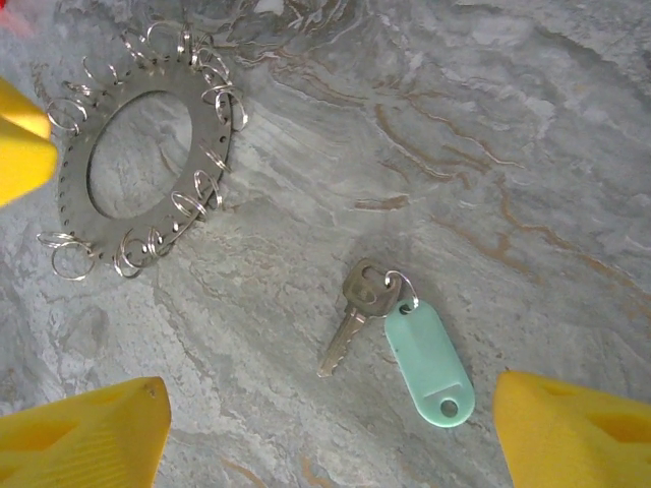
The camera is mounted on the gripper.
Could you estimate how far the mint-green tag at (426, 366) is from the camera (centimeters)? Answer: roughly 15.0 centimeters
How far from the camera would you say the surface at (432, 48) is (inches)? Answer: roughly 7.2 inches
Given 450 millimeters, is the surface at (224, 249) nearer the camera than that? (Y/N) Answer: Y
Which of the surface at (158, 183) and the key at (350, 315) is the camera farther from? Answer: the surface at (158, 183)
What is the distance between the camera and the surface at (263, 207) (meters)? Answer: roughly 0.199 meters
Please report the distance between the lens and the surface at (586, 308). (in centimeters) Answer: roughly 13.6 centimeters
